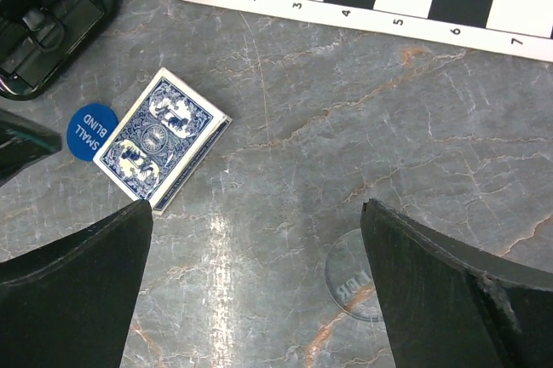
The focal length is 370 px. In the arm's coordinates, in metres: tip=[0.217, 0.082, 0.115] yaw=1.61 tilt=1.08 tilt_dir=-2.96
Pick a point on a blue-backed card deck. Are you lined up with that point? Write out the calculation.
Blue-backed card deck: pixel (149, 155)
Going straight down, the gripper lands at: (298, 215)
Offset right in the image: about -0.104 m
Offset up in the image: about 0.043 m
Image right, in the arm's axes = (cos(yaw), sin(yaw)) = (cos(1.61), sin(1.61)) = (-0.039, 0.999)
Image up, in the arm's axes = (-sin(yaw), cos(yaw)) = (-0.999, -0.039)
Move = offset right * image right + offset up * image up = -0.104 * (-0.039, 0.999) + 0.043 * (-0.999, -0.039) = (-0.039, -0.106) m
Goal = tip + move = (0.217, 0.082) + (-0.039, -0.106) = (0.178, -0.024) m
Length of the move = sqrt((-0.039)^2 + (-0.106)^2) = 0.113 m
Lined up (within 0.02 m)? 0.113 >= 0.02, so no
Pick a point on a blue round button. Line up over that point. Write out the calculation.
Blue round button: pixel (95, 121)
Going straight down, the gripper lands at: (298, 215)
Offset right in the image: about -0.165 m
Offset up in the image: about 0.078 m
Image right, in the arm's axes = (cos(yaw), sin(yaw)) = (cos(1.61), sin(1.61)) = (-0.039, 0.999)
Image up, in the arm's axes = (-sin(yaw), cos(yaw)) = (-0.999, -0.039)
Move = offset right * image right + offset up * image up = -0.165 * (-0.039, 0.999) + 0.078 * (-0.999, -0.039) = (-0.071, -0.168) m
Goal = tip + move = (0.217, 0.082) + (-0.071, -0.168) = (0.146, -0.086) m
Length of the move = sqrt((-0.071)^2 + (-0.168)^2) = 0.182 m
Lined up before the move (within 0.02 m)? 0.182 >= 0.02, so no
